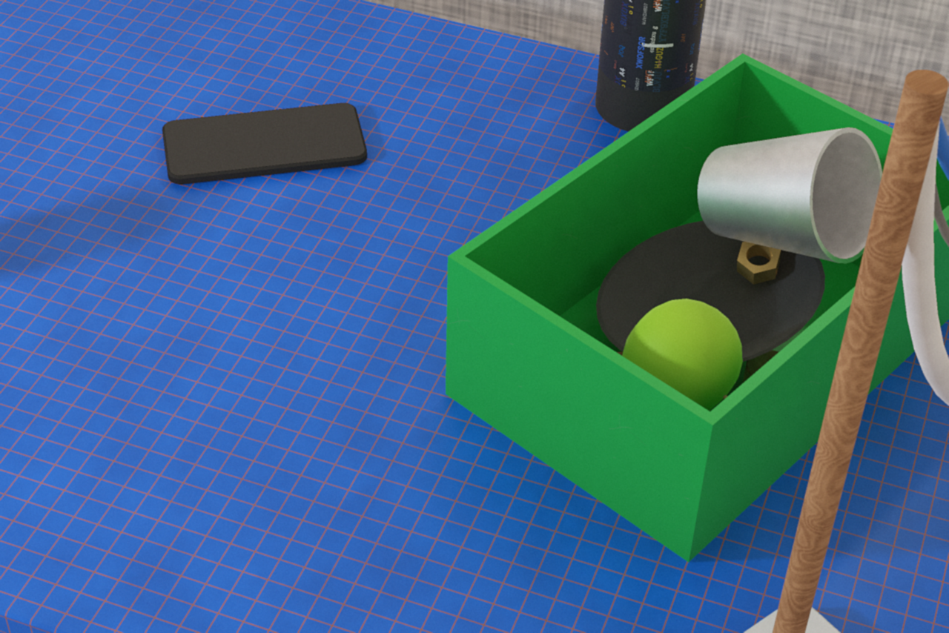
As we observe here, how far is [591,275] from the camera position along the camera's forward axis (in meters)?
1.169

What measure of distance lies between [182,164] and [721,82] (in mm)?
401

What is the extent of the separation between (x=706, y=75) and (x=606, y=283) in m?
0.657

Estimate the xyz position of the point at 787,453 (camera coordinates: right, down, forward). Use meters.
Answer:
(0.193, 0.085, 1.054)

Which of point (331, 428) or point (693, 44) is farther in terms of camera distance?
point (693, 44)

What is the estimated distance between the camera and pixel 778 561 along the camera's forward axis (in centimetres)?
101.8

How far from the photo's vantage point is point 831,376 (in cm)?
104.5

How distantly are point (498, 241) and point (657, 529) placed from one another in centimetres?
20.1

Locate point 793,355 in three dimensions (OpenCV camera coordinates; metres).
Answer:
(0.183, 0.022, 0.975)

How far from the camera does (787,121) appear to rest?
3.889 ft

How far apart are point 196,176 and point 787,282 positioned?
441 mm

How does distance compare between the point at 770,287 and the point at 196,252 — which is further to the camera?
the point at 196,252

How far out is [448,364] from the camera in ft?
3.579

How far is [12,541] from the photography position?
101.5 centimetres

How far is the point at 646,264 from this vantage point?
1.155m

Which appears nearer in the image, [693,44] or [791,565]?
[791,565]

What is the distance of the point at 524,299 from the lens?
1.003m

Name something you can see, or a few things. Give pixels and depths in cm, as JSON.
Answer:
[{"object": "cup", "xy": [781, 193], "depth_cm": 105.0}]
